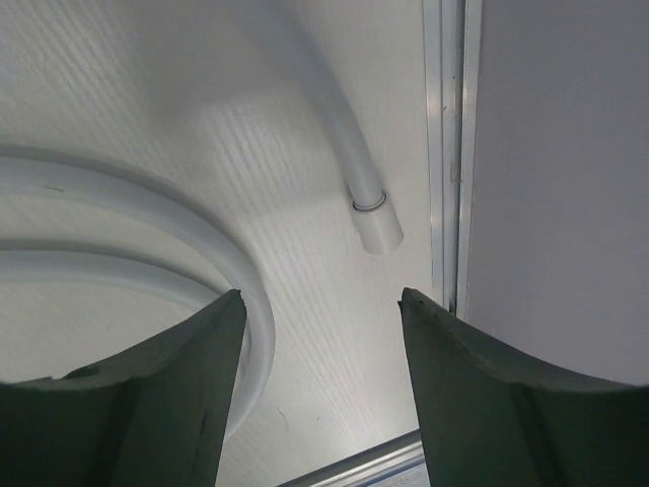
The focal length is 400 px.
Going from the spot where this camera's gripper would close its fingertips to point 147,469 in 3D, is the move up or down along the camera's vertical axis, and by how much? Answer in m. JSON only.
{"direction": "down", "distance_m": 0.024}

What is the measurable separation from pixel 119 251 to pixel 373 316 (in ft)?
0.540

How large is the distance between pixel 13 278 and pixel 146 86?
0.324ft

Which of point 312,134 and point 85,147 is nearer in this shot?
point 85,147

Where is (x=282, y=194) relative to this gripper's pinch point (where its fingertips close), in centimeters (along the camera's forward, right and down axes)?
(3.9, -1.8, -4.1)

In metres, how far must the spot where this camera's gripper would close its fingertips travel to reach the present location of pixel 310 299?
0.092

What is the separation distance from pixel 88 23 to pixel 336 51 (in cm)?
8.7

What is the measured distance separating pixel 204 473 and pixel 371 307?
0.582 ft

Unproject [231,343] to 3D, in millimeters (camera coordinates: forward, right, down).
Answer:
(126, -30, 33)

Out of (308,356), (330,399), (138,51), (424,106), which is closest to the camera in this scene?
(138,51)

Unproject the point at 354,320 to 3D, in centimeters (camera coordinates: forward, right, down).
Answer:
(26.6, 2.1, 5.2)

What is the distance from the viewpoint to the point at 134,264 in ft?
0.594

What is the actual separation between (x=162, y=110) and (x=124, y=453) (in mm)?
125

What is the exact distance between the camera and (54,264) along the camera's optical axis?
0.166 metres

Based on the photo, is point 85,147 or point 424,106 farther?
point 424,106

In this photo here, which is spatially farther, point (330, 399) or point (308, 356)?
point (330, 399)

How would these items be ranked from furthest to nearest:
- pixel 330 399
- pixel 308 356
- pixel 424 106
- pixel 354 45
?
pixel 330 399 > pixel 308 356 > pixel 424 106 > pixel 354 45

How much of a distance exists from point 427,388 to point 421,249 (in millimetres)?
145

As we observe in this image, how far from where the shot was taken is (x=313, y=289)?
0.235 m

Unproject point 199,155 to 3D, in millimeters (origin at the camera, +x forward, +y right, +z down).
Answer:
(164, -52, -37)

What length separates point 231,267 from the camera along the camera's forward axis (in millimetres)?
187

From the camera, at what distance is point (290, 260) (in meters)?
0.215

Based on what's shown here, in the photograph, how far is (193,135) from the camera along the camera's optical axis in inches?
6.23

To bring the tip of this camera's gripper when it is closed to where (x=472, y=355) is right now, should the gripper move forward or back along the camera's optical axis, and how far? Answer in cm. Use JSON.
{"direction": "back", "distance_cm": 6.9}

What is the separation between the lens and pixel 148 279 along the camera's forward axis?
18.5 cm

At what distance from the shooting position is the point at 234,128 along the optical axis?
162 mm

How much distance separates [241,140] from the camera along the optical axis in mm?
166
